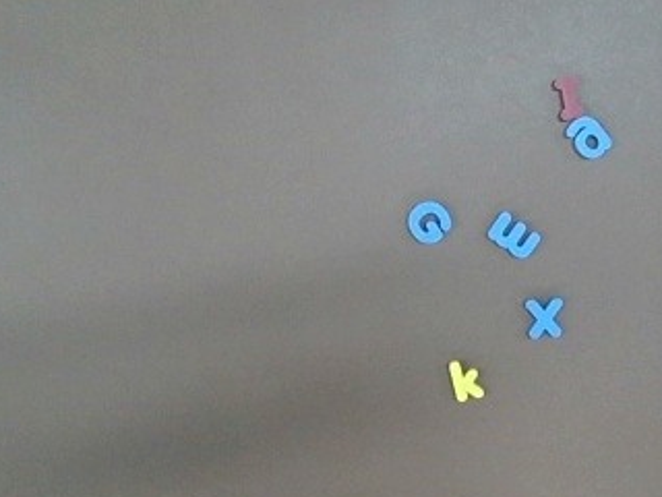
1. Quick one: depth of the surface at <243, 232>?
63.9 cm
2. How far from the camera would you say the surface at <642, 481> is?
62.6 cm
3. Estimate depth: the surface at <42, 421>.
68.0 cm
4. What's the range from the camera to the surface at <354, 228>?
62.8 cm
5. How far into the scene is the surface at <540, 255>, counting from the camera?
61.2 cm
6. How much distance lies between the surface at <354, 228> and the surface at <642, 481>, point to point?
31.4 cm
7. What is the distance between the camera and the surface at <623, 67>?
58.7 cm
